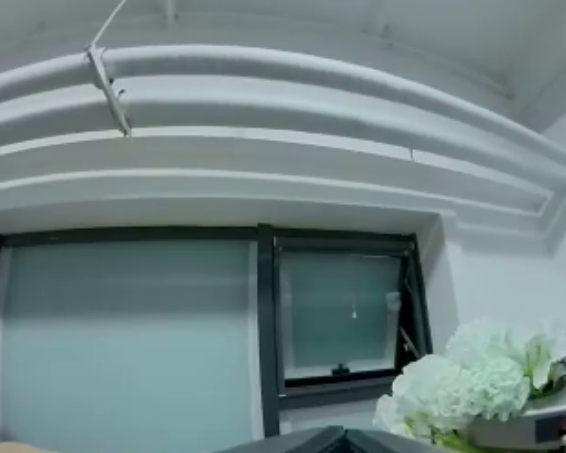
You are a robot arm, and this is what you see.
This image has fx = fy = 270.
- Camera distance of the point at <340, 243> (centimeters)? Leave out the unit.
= 152.3
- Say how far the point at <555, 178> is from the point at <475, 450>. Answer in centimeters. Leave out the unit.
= 201.8
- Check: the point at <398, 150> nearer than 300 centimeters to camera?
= Yes.
